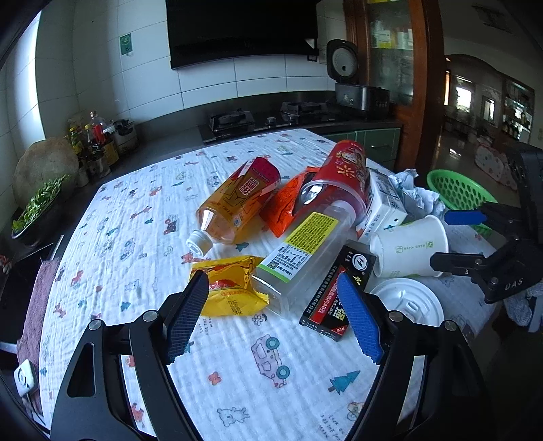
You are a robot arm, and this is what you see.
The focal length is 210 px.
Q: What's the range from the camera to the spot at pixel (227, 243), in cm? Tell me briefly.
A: The spot at pixel (227, 243) is at a depth of 27.6 centimetres.
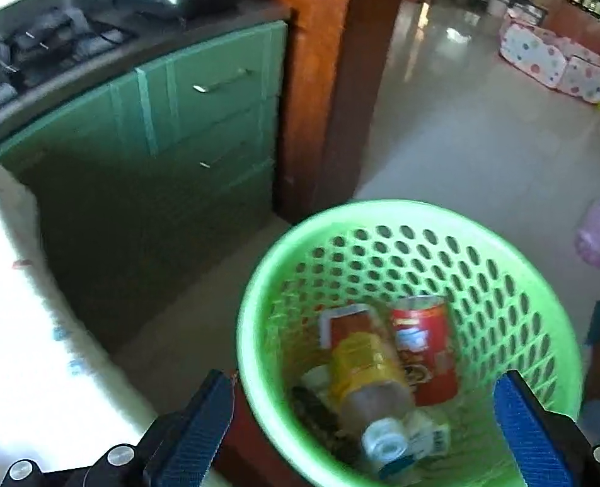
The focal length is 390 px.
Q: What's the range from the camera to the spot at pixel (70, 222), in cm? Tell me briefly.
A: The spot at pixel (70, 222) is at a depth of 67.8 centimetres.
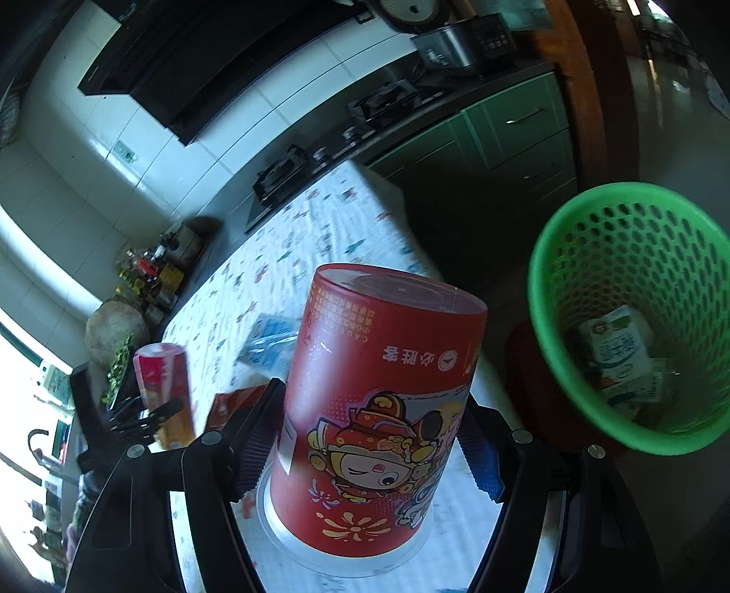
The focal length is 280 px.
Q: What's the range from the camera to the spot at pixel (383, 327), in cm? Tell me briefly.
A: The spot at pixel (383, 327) is at a depth of 6.6 centimetres.
